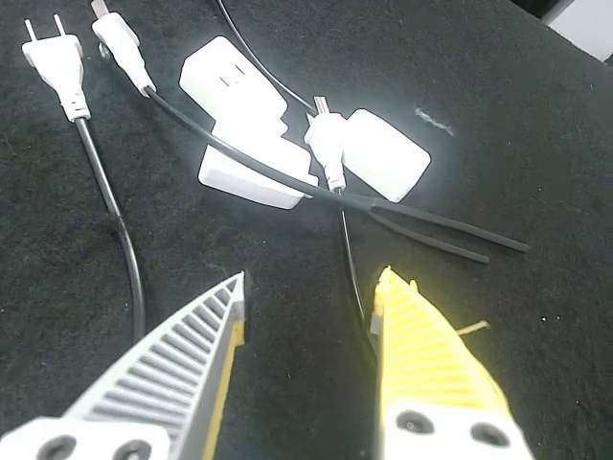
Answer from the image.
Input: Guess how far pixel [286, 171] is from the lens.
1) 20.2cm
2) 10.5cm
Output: 1
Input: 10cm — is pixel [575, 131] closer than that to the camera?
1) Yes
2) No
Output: 2
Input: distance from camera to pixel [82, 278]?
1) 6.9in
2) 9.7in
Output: 1
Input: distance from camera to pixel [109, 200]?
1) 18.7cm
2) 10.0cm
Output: 1
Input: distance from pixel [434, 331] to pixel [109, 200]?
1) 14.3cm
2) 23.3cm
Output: 1
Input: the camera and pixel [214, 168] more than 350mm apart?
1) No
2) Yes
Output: 1
